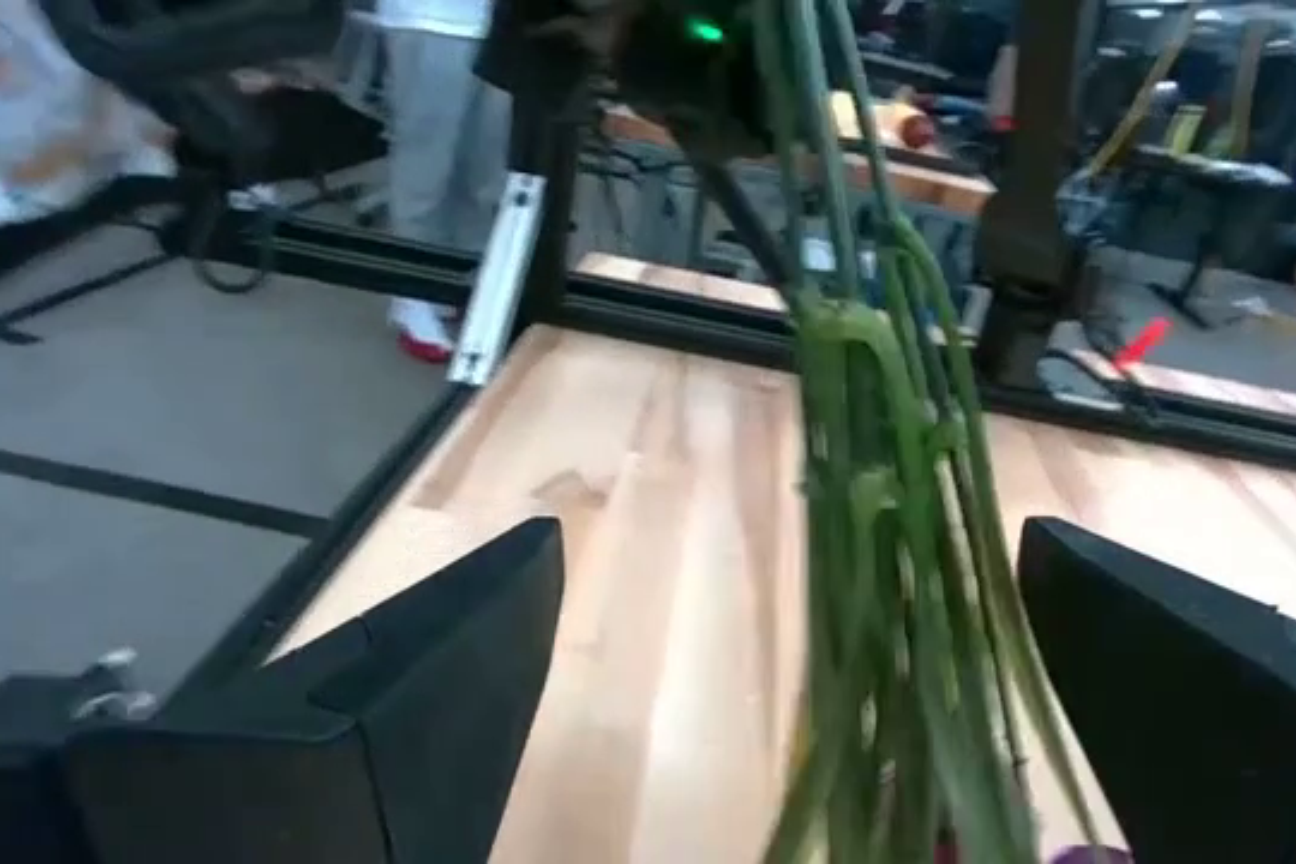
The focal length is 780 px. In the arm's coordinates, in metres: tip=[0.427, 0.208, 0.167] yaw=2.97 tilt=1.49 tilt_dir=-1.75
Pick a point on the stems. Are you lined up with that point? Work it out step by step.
Stems: pixel (886, 481)
Going straight down, the gripper lands at: (812, 555)
Gap right in the image ≈ 0.007 m
Gap up in the image ≈ -0.003 m
Image right, in the arm's axes = (cos(yaw), sin(yaw)) = (cos(2.97), sin(2.97)) = (-0.985, 0.171)
Image up, in the arm's axes = (-sin(yaw), cos(yaw)) = (-0.171, -0.985)
Move = gap right × image right + gap up × image up = 0.007 × (-0.985, 0.171) + (-0.003) × (-0.171, -0.985) = (-0.006, 0.004) m
Goal = tip + move = (0.427, 0.208) + (-0.006, 0.004) = (0.421, 0.212) m
Length of the move = √((-0.006)² + 0.004²) = 0.007 m
Lined up (within 0.02 m)? 0.007 < 0.02, so yes
